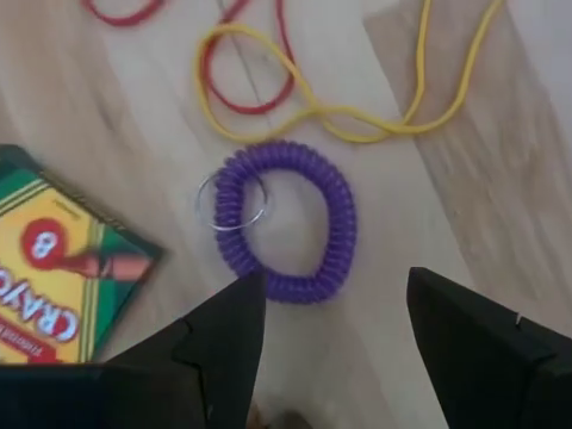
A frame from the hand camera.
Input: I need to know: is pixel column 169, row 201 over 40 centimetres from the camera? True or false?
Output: false
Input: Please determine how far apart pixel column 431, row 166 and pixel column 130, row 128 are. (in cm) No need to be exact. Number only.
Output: 11
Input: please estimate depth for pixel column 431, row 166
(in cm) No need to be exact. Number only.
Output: 13
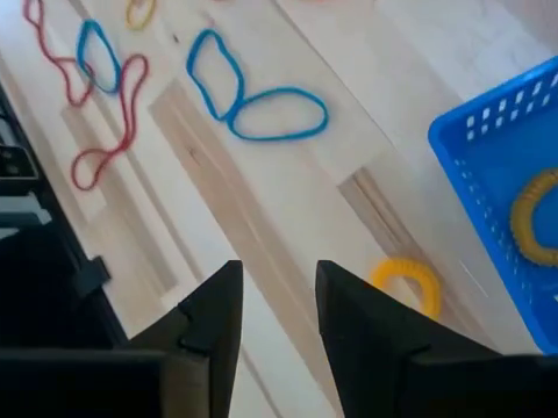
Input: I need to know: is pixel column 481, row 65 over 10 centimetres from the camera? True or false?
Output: true
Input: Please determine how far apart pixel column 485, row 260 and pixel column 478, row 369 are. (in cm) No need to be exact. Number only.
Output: 20
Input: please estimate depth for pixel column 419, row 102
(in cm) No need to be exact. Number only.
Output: 24
